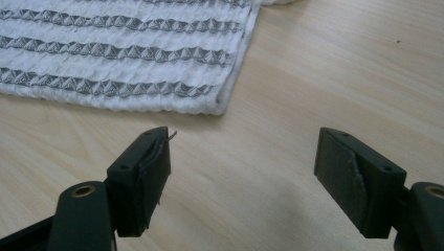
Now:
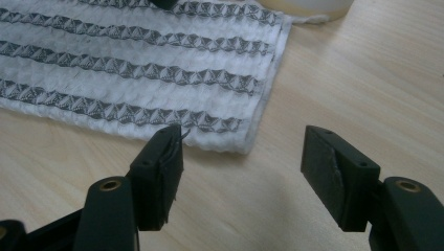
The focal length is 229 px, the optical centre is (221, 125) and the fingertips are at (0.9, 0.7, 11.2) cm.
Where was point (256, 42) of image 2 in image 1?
[227, 22]
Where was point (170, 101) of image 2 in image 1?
[151, 76]
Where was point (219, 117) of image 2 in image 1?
[194, 86]
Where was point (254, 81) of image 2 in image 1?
[226, 54]
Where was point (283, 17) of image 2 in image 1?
out of view
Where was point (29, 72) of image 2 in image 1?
[22, 60]
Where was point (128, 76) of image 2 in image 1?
[112, 58]
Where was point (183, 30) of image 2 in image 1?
[162, 16]
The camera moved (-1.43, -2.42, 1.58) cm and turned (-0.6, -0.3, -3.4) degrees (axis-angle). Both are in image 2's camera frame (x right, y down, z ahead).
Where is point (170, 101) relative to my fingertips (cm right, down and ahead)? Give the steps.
In image 1: (151, 76)
Lens distortion: small
Corrected for the turn = (151, 76) rotated by (0.6, 0.3, 3.4) degrees = (155, 70)
Shift in y = 70 - 101 = -31 px
Pixels from centre = 70 - 125 = -55 px
Depth = (focal length × move down - pixels from centre × move ahead) / shift = (229 × (-2.42) - (-55) × 1.58) / (-31) = (-554.18 - (-86.9)) / (-31) = -467.28 / (-31) = 15.1 cm
Right of the camera = (x - centre x) × depth / focal length = (170 - 221) × 15.1 / 229 = -3.4 cm
Down from the camera = (y - centre y) × depth / focal length = (101 - 125) × 15.1 / 229 = -1.6 cm
From the fingertips = (right, down, depth) - fingertips = (-3.4, -1.6, 15.1) - (0.9, 0.7, 11.2) = (-4.3, -2.3, 3.9) cm
Would the fingertips close on that exact spot? no
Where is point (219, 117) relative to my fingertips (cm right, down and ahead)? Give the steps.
In image 1: (194, 86)
Lens distortion: small
Corrected for the turn = (194, 86) rotated by (0.6, 0.3, 3.4) degrees = (198, 82)
Shift in y = 82 - 117 = -35 px
Pixels from centre = 82 - 125 = -43 px
Depth = (focal length × move down - pixels from centre × move ahead) / shift = (229 × (-2.42) - (-43) × 1.58) / (-35) = (-554.18 - (-67.94)) / (-35) = -486.24 / (-35) = 13.9 cm
Right of the camera = (x - centre x) × depth / focal length = (219 - 221) × 13.9 / 229 = -0.1 cm
Down from the camera = (y - centre y) × depth / focal length = (117 - 125) × 13.9 / 229 = -0.5 cm
From the fingertips = (right, down, depth) - fingertips = (-0.1, -0.5, 13.9) - (0.9, 0.7, 11.2) = (-1.0, -1.2, 2.7) cm
Would the fingertips close on that exact spot? no
